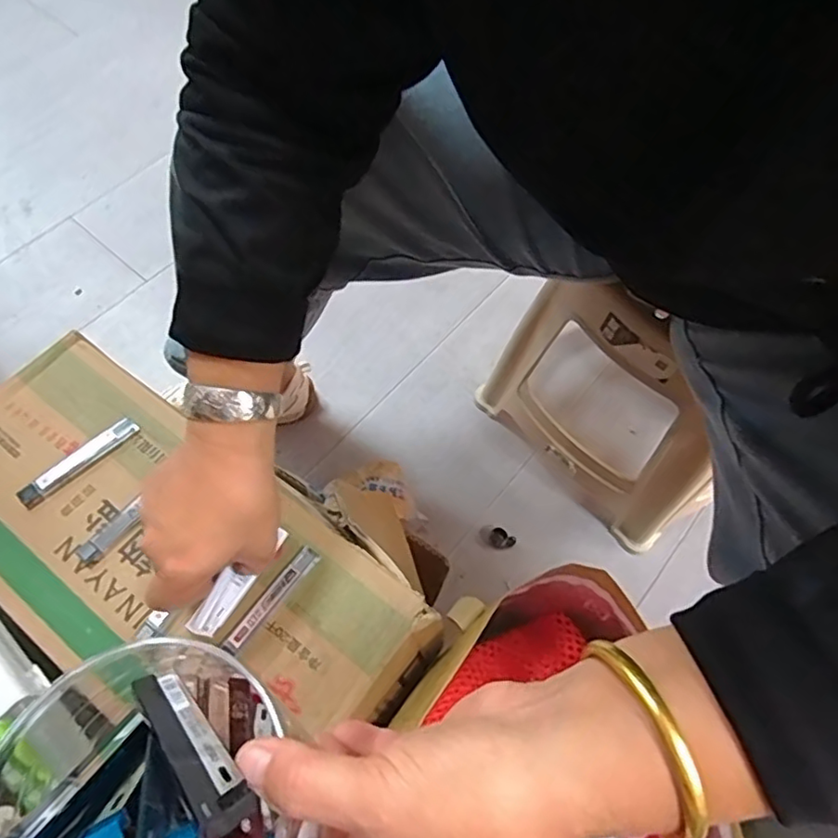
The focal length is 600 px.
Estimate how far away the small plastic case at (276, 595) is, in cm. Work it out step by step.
Opposite edges: (313, 551), (226, 651)
Physical span ≈ 9.2 cm
Span in the image = √((313 - 226)² + (651 - 551)²) = 133 px
Distance = focal length × physical span / span in the image = 600 × 9.2 / 133 = 41.5 cm
